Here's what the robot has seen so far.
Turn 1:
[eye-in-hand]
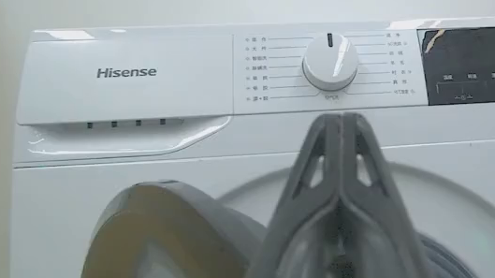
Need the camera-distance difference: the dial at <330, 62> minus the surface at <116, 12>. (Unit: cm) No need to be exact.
-50cm
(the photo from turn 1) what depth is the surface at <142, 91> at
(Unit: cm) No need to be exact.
49cm
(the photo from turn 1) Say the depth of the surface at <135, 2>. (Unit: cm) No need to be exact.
95cm
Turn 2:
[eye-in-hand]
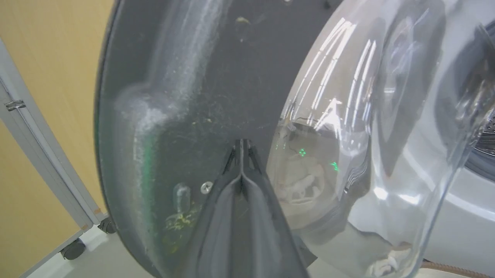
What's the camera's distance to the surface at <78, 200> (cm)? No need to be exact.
51cm
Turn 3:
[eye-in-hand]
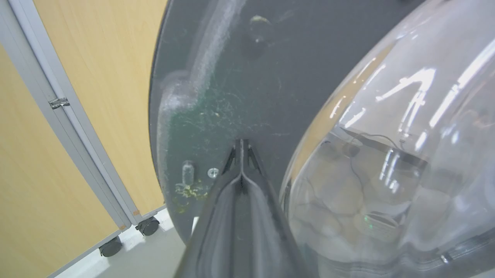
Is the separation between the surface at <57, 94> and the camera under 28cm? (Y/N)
N
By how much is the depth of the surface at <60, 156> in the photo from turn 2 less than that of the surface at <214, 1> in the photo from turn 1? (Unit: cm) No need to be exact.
48cm
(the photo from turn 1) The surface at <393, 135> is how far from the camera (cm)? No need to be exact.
45cm
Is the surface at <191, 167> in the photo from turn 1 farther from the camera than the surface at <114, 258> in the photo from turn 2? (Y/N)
N
